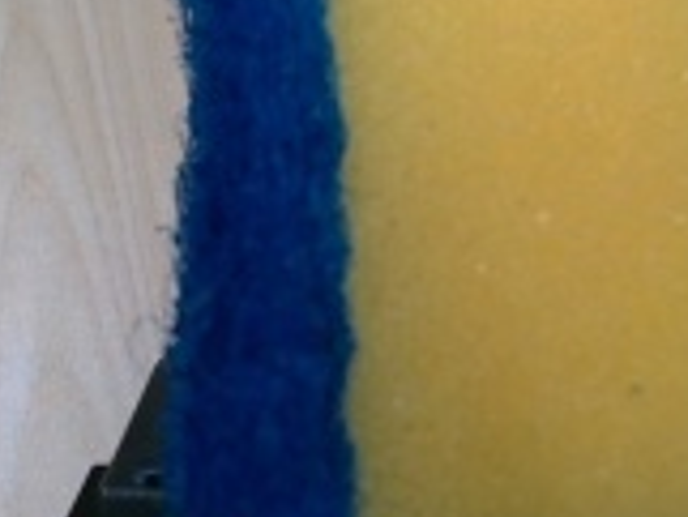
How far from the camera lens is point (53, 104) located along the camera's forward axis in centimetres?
20.2

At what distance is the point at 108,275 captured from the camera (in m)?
0.18

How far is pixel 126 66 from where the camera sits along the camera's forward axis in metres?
0.21

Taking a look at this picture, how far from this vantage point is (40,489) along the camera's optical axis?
16.4 centimetres

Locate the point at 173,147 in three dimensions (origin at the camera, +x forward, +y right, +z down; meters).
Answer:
(0.198, -0.036, -0.023)

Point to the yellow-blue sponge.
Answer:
[536, 232]

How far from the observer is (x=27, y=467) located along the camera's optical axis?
0.17 metres

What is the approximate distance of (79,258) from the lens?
0.610 ft

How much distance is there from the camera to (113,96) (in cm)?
20.4

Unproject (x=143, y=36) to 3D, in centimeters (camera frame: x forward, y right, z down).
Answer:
(21.1, -4.5, -4.9)

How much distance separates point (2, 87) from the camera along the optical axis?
204 millimetres
